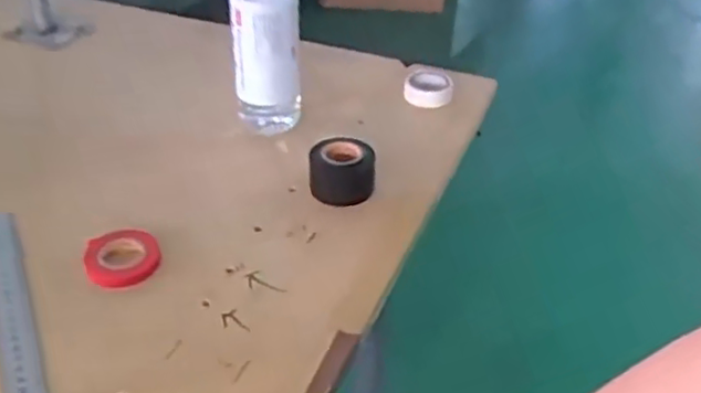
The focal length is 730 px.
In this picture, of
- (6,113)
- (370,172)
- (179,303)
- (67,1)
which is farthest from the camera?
(67,1)

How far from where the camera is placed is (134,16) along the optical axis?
0.982 meters

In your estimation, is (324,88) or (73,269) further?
(324,88)

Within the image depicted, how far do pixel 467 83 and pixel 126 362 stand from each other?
0.507 m

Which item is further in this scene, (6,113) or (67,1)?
(67,1)

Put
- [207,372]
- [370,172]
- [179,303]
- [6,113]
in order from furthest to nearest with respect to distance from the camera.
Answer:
[6,113] → [370,172] → [179,303] → [207,372]

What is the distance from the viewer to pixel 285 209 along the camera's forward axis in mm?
664

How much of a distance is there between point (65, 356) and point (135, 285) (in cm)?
7.5

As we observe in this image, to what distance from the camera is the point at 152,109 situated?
0.796 metres

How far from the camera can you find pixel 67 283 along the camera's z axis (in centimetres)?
57.0

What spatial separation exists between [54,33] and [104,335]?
623 millimetres

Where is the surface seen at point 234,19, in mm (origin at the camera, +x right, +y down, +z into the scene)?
(-112, -172, 710)

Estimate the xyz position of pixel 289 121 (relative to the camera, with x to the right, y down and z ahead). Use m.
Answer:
(-0.066, -0.080, 0.789)

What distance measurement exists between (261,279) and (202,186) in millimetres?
144

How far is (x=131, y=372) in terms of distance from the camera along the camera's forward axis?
506mm

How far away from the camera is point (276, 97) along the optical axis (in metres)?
0.749

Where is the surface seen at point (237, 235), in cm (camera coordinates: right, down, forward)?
(-9.6, 3.3, 62.2)

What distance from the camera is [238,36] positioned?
707mm

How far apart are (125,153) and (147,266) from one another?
8.90 inches

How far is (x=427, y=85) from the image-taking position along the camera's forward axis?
2.724 feet

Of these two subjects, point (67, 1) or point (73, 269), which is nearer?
point (73, 269)

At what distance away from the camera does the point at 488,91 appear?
2.828 feet

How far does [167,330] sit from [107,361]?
46mm
